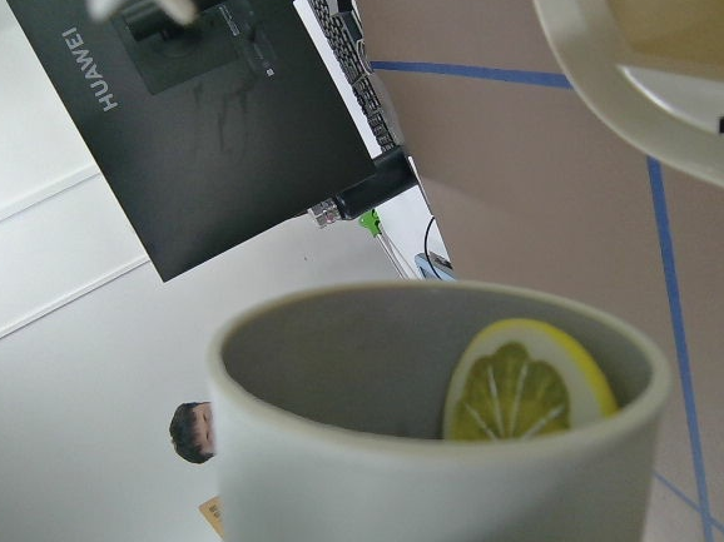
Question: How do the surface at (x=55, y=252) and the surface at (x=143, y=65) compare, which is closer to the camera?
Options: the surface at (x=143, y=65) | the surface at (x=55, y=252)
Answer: the surface at (x=143, y=65)

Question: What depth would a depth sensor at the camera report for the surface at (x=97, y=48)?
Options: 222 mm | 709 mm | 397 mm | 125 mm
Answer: 709 mm

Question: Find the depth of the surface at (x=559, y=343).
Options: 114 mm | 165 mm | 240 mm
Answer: 114 mm

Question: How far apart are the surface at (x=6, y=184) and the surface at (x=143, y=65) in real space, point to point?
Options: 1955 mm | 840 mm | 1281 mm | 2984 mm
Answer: 1955 mm

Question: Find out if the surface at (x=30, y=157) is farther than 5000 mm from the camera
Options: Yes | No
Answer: No

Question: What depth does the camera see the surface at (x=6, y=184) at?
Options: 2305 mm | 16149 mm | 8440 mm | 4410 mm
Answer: 2305 mm

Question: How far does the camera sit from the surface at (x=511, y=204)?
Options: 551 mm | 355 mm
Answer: 551 mm

